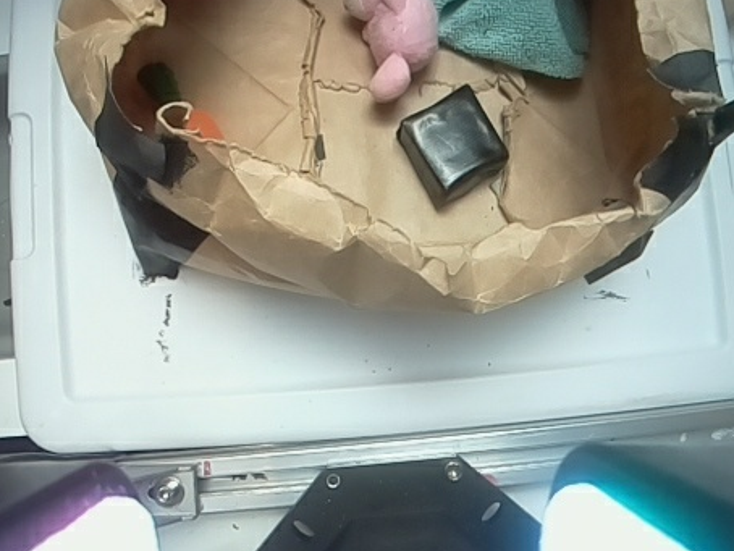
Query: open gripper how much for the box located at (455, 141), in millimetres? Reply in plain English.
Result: The width across the box located at (455, 141) works out to 46 millimetres.
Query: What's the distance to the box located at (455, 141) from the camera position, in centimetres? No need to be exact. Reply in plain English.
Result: From where the picture was taken, the box located at (455, 141) is about 28 centimetres away.
